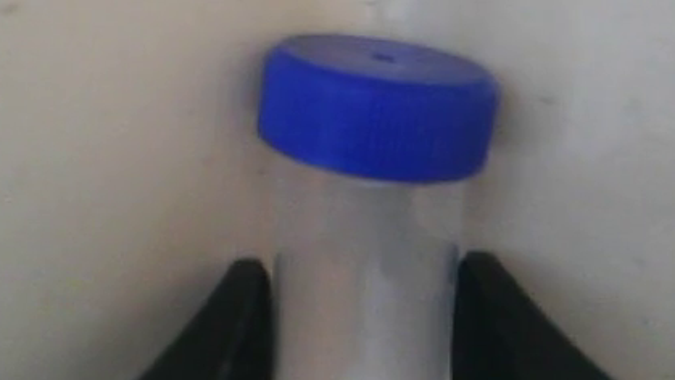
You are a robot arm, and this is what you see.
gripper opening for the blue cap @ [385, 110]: 3 cm
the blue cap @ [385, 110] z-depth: 9 cm
